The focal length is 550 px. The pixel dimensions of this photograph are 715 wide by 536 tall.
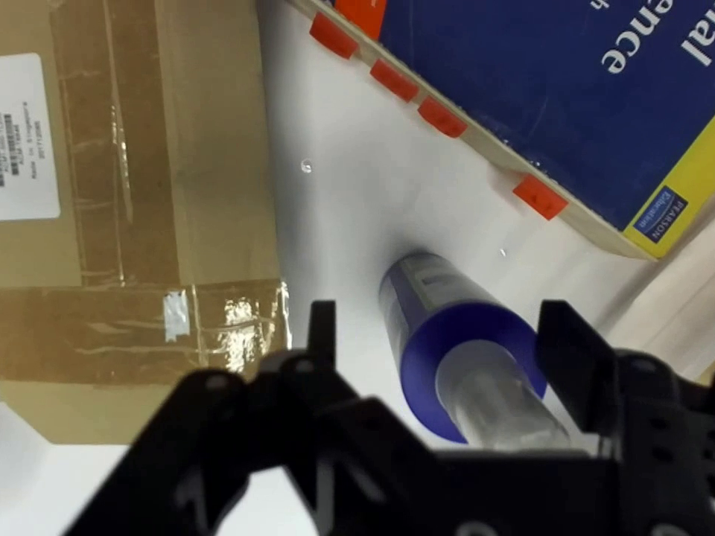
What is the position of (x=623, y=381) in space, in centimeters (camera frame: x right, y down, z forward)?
(5.6, 2.4, 11.7)

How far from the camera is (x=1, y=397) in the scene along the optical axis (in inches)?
10.79

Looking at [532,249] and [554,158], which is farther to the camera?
[532,249]

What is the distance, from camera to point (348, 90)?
12.02 inches

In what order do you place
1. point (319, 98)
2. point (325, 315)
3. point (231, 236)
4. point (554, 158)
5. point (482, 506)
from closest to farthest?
point (482, 506) < point (325, 315) < point (231, 236) < point (554, 158) < point (319, 98)

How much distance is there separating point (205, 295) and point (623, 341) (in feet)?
0.80

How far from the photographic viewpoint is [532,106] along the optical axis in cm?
27.3

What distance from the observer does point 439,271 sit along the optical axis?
0.26 meters

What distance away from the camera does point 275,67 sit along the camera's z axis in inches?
11.84

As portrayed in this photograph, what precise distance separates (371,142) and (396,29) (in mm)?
64

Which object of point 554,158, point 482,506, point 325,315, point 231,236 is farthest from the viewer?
point 554,158

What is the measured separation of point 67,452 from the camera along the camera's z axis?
32.9 centimetres

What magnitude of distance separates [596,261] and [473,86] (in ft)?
0.43

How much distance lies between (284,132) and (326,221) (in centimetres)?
5.5

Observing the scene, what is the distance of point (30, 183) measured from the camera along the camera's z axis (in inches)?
10.04

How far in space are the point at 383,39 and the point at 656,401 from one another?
0.709 feet

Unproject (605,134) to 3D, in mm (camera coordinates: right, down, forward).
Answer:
(122, -66, 275)

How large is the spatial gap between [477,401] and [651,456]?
7.2 centimetres

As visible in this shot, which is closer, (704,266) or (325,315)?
(325,315)

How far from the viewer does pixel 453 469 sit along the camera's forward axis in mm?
88

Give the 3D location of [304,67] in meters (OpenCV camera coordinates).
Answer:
(-0.029, -0.111, 0.302)

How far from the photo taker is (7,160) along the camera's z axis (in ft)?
0.83

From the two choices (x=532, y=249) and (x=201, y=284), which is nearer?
(x=201, y=284)
